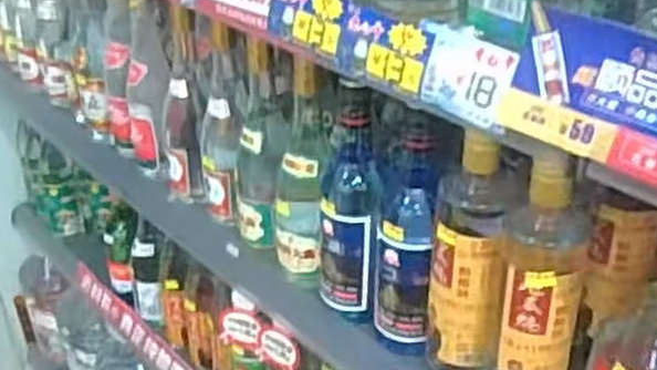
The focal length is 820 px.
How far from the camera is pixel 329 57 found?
665 mm

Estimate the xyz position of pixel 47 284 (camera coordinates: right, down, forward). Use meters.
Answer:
(-0.570, 0.200, 1.606)

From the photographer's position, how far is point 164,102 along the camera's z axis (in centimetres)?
100.4

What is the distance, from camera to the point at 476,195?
674 millimetres

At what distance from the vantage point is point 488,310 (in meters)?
0.698

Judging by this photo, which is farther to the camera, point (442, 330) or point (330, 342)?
point (330, 342)

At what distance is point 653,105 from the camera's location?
48.8cm

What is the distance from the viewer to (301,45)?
2.234ft

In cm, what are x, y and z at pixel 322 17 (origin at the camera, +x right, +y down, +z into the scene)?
(-0.7, -13.3, 65.9)

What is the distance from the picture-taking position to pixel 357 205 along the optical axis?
772 millimetres

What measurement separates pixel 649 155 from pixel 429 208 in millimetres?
250

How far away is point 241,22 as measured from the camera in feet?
2.407

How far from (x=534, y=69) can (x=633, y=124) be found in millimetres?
71

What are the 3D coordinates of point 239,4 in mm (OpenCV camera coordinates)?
(-81, -160, 732)

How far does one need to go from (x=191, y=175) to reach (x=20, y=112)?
0.578 metres

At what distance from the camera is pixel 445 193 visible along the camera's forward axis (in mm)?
693

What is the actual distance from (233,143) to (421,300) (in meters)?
0.278

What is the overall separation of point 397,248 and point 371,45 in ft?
0.671

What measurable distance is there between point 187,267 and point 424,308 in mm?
484
